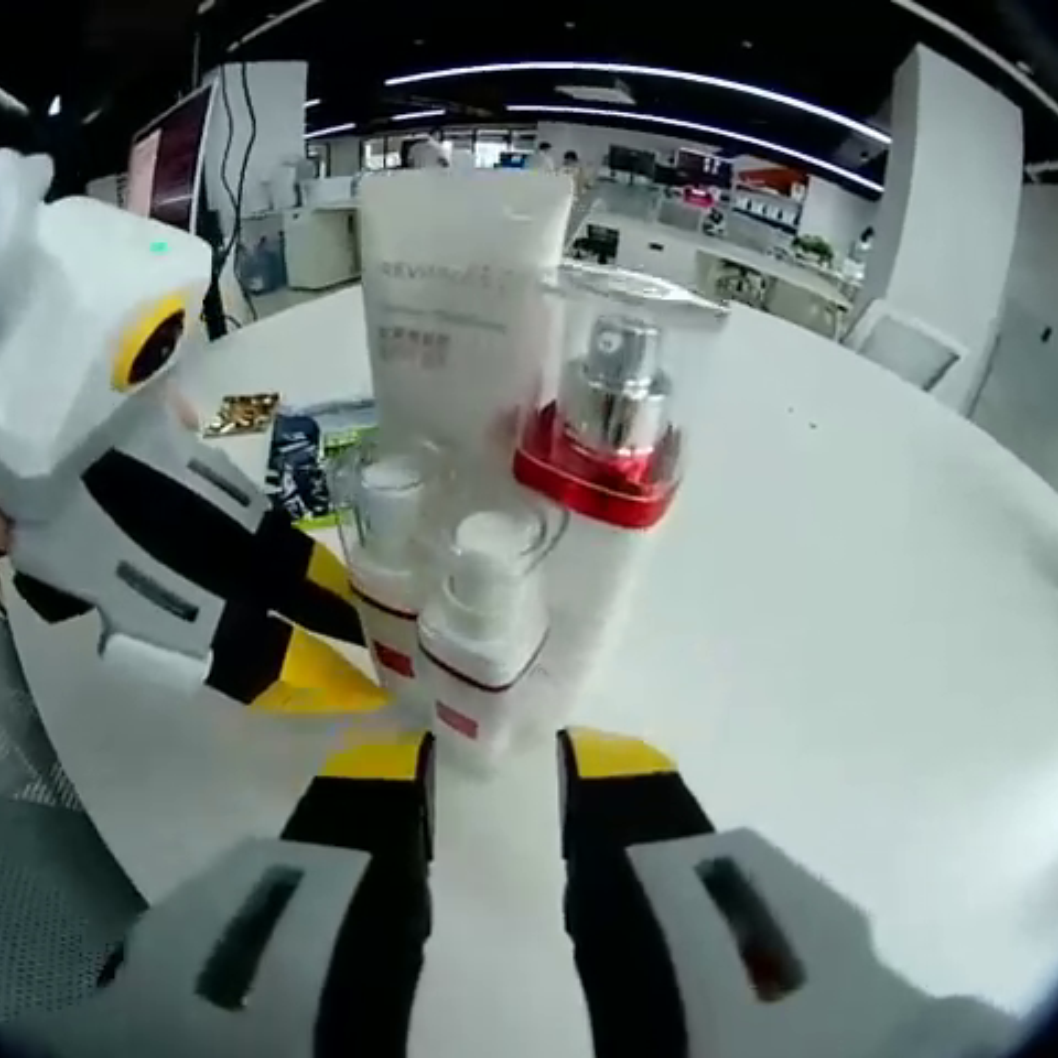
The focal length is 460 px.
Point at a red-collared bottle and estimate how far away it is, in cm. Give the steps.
Location: (609, 452)
Endpoints: (514, 473), (664, 516)
Span in pixels = √((664 - 514)² + (516 - 473)²) = 156 px
True span ≈ 3.5 cm
Distance from the camera = focal length × true span / span in pixels = 460 × 3.5 / 156 = 10.3 cm
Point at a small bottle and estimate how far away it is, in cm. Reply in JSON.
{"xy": [481, 629], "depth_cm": 10.4}
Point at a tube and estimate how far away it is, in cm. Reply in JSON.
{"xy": [459, 276], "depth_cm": 9.7}
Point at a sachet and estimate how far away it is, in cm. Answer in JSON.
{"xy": [300, 459], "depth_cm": 30.6}
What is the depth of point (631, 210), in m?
3.635
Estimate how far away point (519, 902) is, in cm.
12.5
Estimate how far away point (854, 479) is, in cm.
34.0
